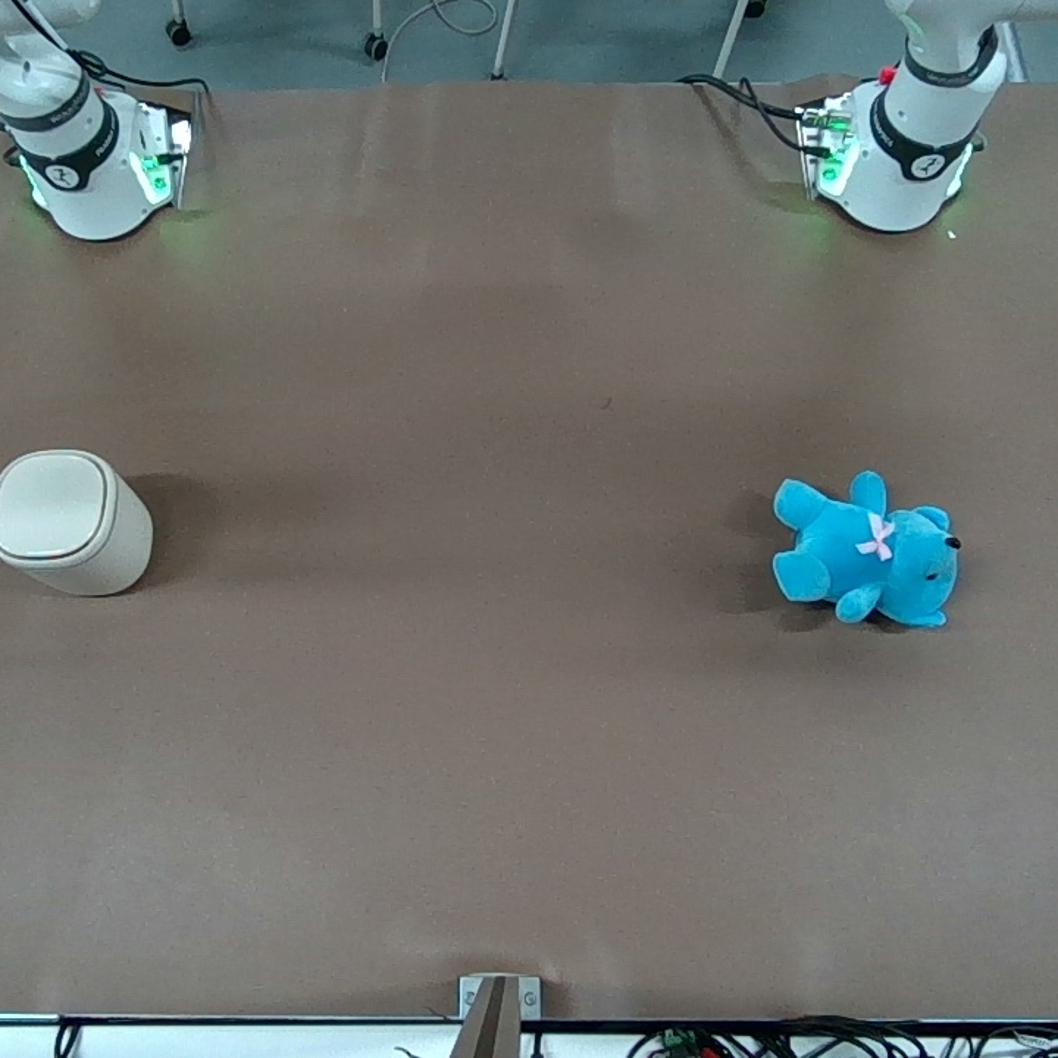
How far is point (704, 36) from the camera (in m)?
2.451
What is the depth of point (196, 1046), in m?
0.964
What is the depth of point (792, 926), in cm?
97.9
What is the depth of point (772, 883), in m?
0.993
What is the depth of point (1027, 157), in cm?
131.3
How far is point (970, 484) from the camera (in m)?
1.149
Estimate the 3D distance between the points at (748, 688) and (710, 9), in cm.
211.7
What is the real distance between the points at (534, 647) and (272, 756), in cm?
31.0
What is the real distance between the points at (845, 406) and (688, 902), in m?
0.610
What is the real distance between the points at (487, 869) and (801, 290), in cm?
81.4
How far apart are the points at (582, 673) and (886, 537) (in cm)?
35.5
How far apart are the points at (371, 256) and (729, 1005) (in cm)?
97.0
